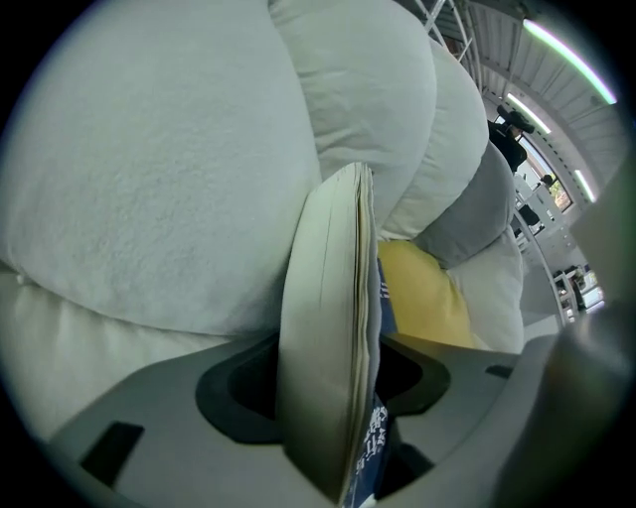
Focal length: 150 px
**Tell me how far into the scene the surface at (x=413, y=219) sits, measured from the camera.**
9.8 inches

**What depth would a depth sensor at the camera report for the surface at (x=362, y=217)?**
2.9 inches

**Can you estimate how far the surface at (x=443, y=268) is from the surface at (x=441, y=200)?**
6.5 inches

**Who's closer to the camera, the surface at (x=443, y=268) or the surface at (x=413, y=352)?**
the surface at (x=413, y=352)

**Estimate the true distance between the surface at (x=359, y=233) and the surface at (x=413, y=219).**
9.6 inches

**What's the distance to the surface at (x=424, y=225) from the camera position?**
10.5 inches

